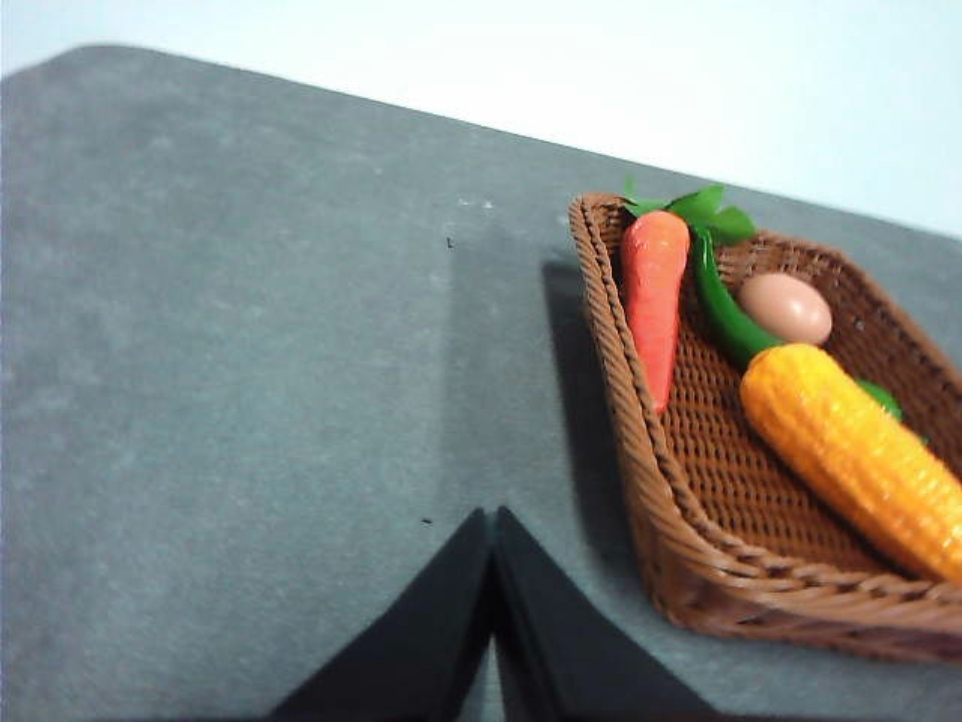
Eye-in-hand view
Which of the two, the green stalk at x=723, y=307 or the basket at x=683, y=542, is closer to the gripper's fingertips right now?
=> basket
Which is closer to the gripper's fingertips, the pale egg-like ball at x=786, y=307 or the corn at x=856, y=448?
=> corn
For the carrot at x=656, y=298 to end up at the corn at x=856, y=448, does it shift right or left?
=> right
To be placed on the carrot at x=656, y=298, does the corn at x=856, y=448 have to go down or up in the frame?
=> up
If the robot picked up the basket at x=683, y=542 and carried it to the carrot at x=656, y=298, would that object end up farther from the camera or closer to it than where it started?
=> farther
